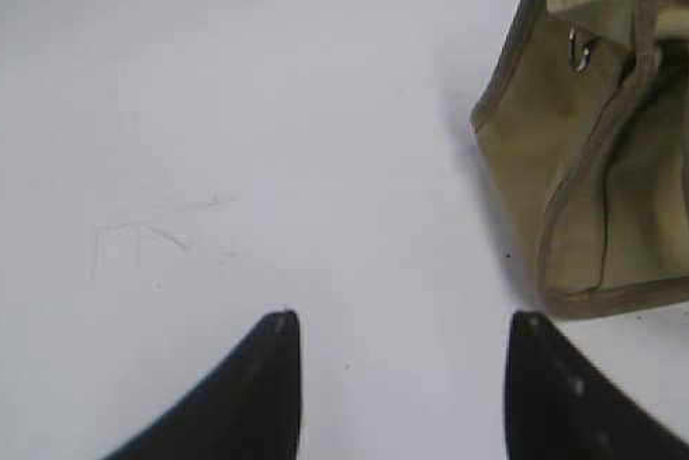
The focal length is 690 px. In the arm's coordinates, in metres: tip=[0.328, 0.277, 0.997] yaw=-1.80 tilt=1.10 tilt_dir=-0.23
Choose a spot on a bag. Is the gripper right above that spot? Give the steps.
Bag: pixel (641, 158)
Spot straight below the gripper: below the picture
Error right in the picture ≈ 0.122 m
Error up in the picture ≈ 0.186 m
Picture right, in the arm's axes = (cos(yaw), sin(yaw)) = (cos(-1.80), sin(-1.80)) = (-0.227, -0.974)
Picture up, in the arm's axes = (-sin(yaw), cos(yaw)) = (0.974, -0.227)
Move = error right * picture right + error up * picture up = 0.122 * (-0.227, -0.974) + 0.186 * (0.974, -0.227) = (0.153, -0.161) m
Goal = tip + move = (0.328, 0.277) + (0.153, -0.161) = (0.481, 0.116) m
Distance to move = sqrt(0.153^2 + (-0.161)^2) = 0.222 m
Lined up (within 0.02 m)? 0.222 >= 0.02, so no
